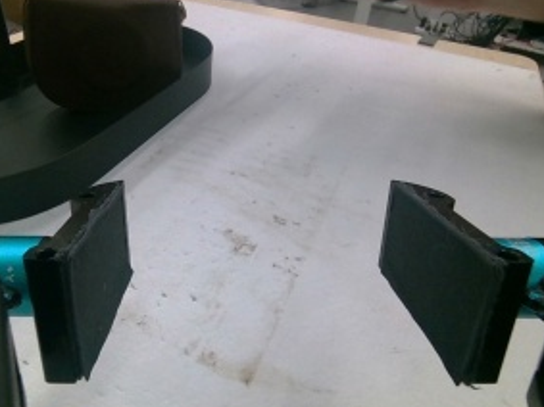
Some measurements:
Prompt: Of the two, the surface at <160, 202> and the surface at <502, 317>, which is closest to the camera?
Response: the surface at <502, 317>

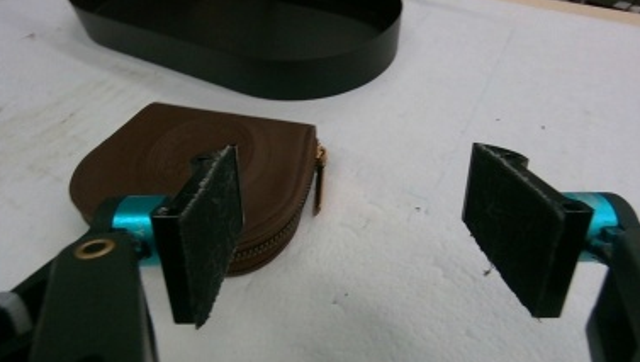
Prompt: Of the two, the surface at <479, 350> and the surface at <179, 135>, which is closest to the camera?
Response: the surface at <479, 350>

